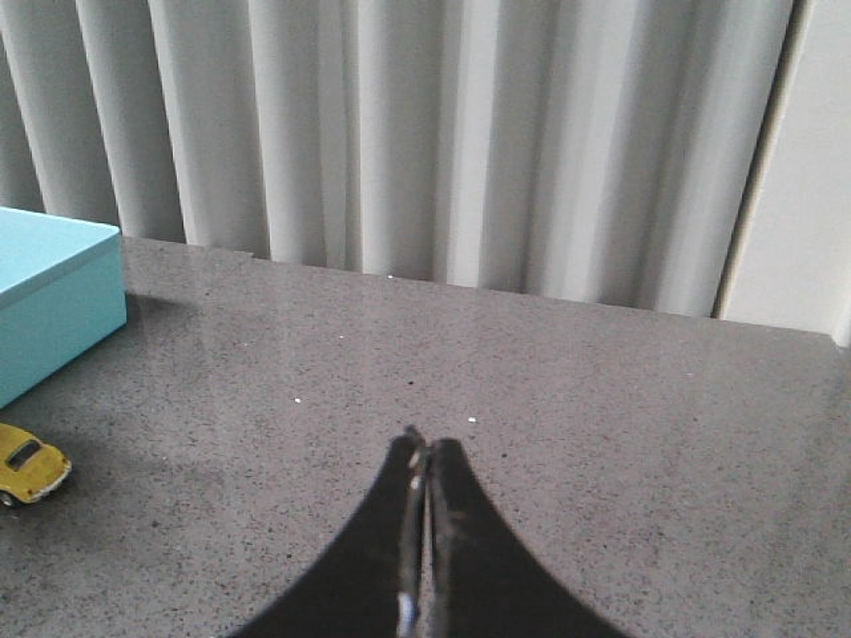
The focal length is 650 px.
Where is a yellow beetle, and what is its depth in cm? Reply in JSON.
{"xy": [33, 468], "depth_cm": 45.9}
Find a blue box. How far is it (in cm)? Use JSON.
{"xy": [63, 305], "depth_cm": 58.7}
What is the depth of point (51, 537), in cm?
43.9
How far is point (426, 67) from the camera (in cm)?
69.9
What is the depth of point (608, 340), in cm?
68.1
